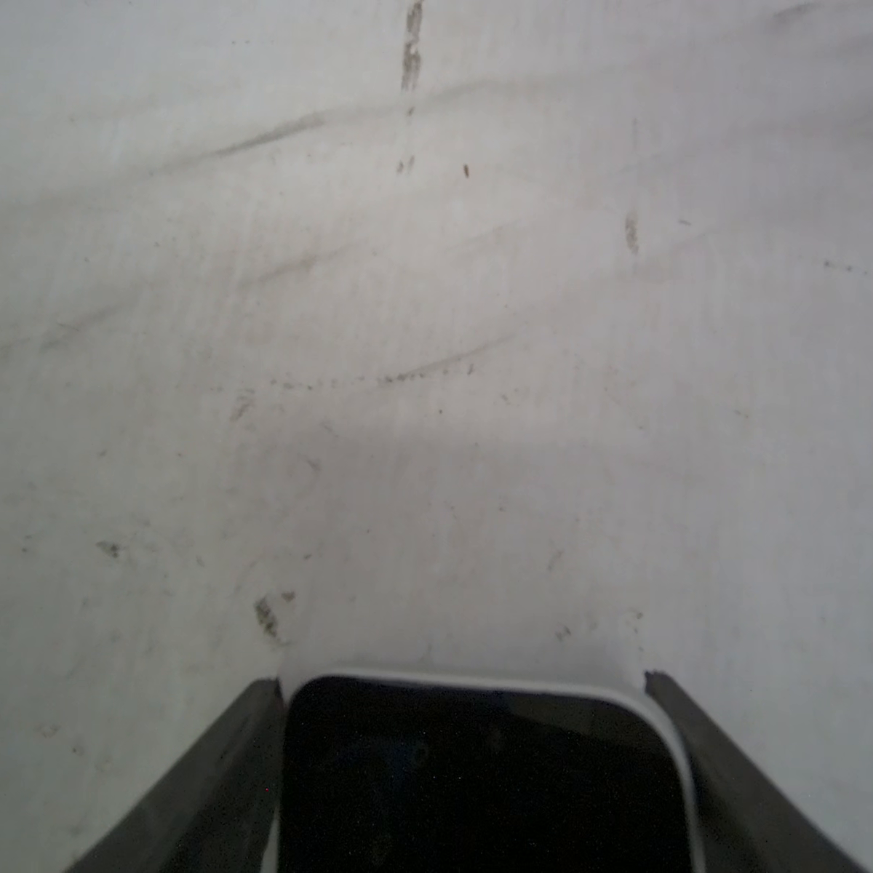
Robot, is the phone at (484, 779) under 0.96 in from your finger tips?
yes
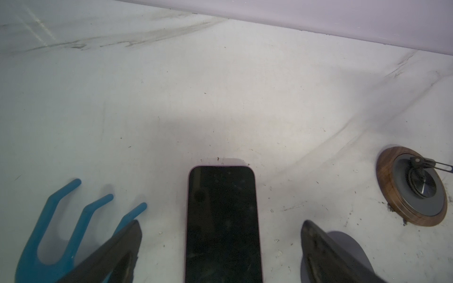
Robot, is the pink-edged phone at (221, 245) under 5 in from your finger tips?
yes
